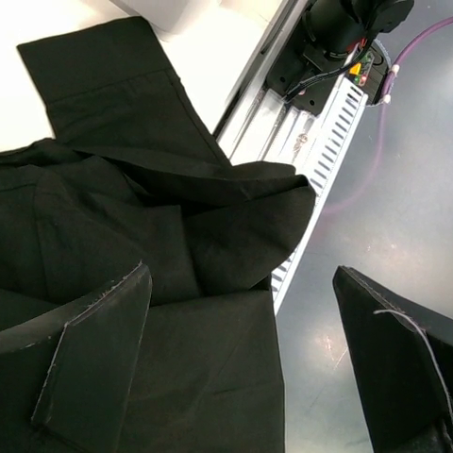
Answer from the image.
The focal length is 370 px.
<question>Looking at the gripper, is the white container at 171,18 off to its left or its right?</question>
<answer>left</answer>
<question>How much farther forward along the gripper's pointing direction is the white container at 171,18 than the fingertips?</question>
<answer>10 in</answer>
